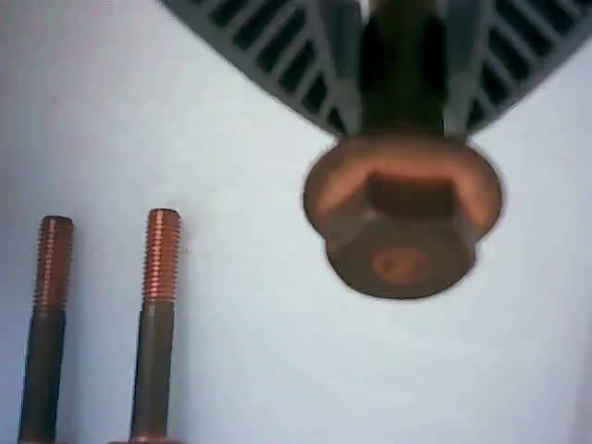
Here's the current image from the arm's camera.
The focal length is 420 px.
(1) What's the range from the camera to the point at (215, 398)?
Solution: That's 10.8 inches.
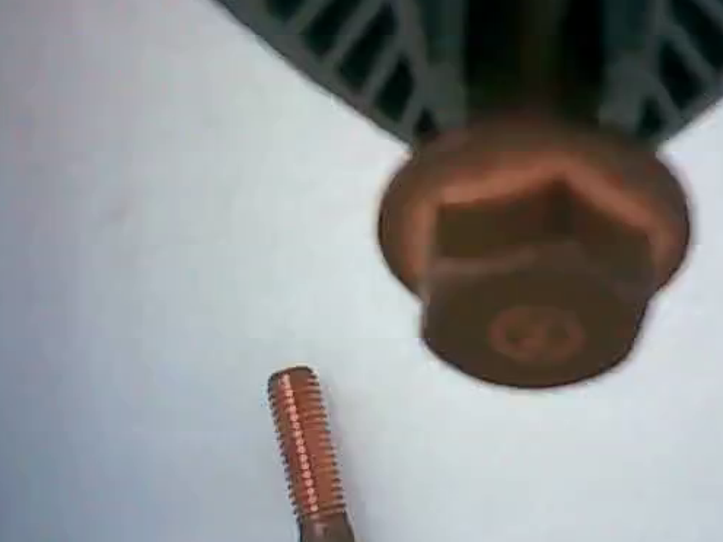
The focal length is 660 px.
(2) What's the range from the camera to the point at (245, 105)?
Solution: That's 9.6 inches.
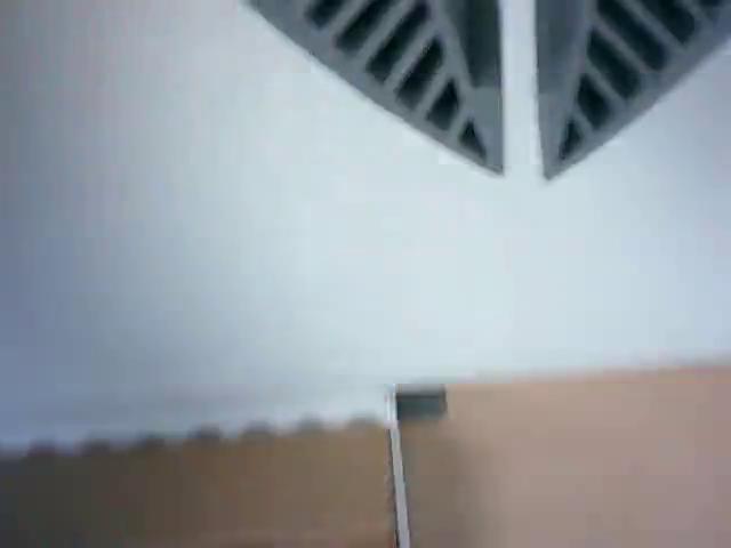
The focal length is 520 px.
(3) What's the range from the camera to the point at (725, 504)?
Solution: That's 8.9 inches.
